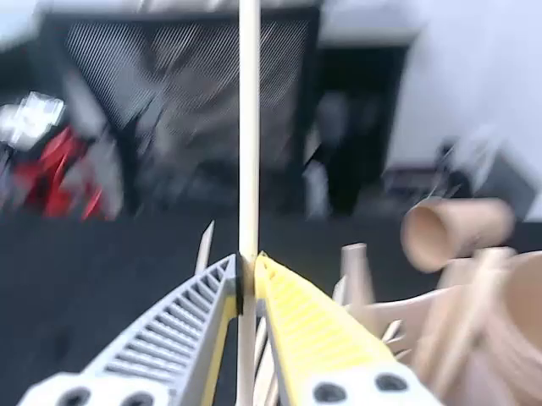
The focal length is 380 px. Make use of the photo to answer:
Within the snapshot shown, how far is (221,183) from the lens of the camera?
799 millimetres

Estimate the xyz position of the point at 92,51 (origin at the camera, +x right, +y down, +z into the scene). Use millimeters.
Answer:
(-289, -252, 661)

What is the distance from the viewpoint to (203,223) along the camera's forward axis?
1.675 ft

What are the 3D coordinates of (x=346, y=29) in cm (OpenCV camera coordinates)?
(29.9, -59.6, 136.1)

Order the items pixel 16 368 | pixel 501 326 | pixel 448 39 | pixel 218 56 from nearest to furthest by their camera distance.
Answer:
1. pixel 501 326
2. pixel 16 368
3. pixel 218 56
4. pixel 448 39

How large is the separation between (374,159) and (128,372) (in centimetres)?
162.1

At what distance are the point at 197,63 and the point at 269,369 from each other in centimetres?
48.2

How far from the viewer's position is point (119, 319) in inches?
15.46

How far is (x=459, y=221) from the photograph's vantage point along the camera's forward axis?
40.0 cm

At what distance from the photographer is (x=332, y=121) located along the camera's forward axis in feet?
3.015

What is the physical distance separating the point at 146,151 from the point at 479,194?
3.807 ft

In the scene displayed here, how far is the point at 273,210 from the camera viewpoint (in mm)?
831

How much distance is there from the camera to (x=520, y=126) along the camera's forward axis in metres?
1.139

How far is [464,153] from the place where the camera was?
1.454 meters

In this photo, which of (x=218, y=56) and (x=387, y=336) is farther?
(x=218, y=56)

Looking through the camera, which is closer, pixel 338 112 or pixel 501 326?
pixel 501 326

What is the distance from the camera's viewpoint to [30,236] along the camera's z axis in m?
0.504

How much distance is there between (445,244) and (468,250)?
0.115 ft

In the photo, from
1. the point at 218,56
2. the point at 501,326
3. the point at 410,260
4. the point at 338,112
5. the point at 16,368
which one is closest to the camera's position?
the point at 501,326

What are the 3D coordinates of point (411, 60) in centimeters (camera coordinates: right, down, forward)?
(55.7, -51.4, 144.2)

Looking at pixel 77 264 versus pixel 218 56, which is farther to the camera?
pixel 218 56

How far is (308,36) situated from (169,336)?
56.8 cm

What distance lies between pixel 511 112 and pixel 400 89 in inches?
15.30
